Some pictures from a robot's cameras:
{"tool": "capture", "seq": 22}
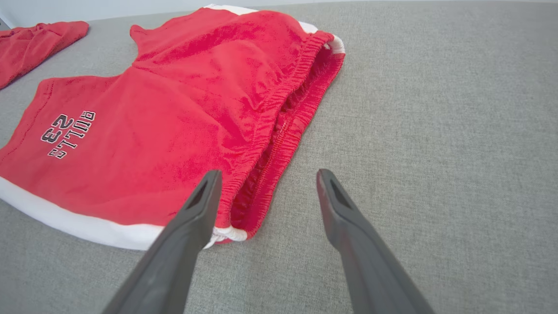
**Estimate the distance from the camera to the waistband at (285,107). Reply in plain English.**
194mm or so.

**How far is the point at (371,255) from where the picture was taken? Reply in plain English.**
67mm, roughly.

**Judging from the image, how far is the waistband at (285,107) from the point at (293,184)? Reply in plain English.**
Just about 64mm.

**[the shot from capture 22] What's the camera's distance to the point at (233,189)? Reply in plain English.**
Looks like 137mm.

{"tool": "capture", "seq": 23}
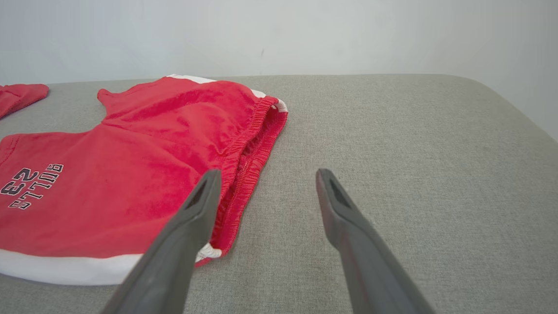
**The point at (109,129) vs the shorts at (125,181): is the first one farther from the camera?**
yes

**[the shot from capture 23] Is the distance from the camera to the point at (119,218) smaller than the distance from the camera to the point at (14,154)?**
yes

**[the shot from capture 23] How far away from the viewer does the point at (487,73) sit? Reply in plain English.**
533mm.

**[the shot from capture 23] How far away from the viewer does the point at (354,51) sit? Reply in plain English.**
It's roughly 535mm from the lens.

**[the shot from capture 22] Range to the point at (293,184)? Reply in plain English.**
The point at (293,184) sits about 170mm away.

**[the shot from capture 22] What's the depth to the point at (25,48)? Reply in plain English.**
Roughly 347mm from the viewpoint.

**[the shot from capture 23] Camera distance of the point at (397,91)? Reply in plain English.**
The depth is 358mm.

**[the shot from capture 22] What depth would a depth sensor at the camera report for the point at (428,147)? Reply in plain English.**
Close to 170mm.

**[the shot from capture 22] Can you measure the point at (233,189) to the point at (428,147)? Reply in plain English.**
It comes to 139mm.

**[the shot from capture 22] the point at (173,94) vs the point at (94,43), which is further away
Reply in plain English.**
The point at (94,43) sits farther back.

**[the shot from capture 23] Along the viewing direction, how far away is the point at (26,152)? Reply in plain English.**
Estimated at 259mm.

